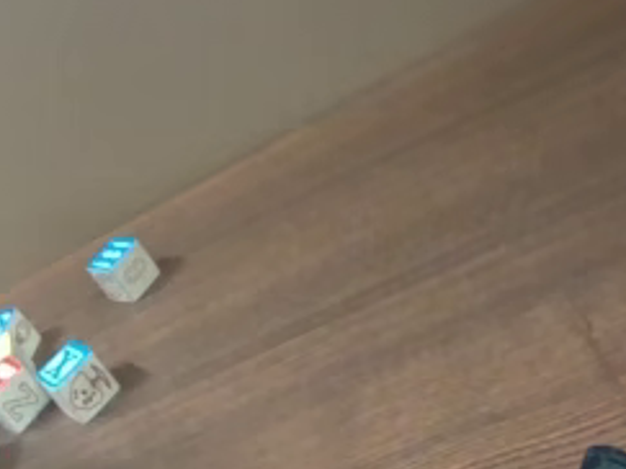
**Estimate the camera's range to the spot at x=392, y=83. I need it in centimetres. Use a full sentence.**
Along the camera's viewing axis, the spot at x=392, y=83 is 60.6 cm out.

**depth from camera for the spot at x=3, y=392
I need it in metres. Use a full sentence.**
From the lens, the spot at x=3, y=392 is about 0.470 m away.

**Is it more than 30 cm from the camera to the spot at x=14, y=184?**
yes

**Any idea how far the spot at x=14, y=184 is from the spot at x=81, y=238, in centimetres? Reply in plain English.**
Straight-line distance, the spot at x=14, y=184 to the spot at x=81, y=238: 7.0 cm.

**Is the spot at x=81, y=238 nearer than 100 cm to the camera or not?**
yes

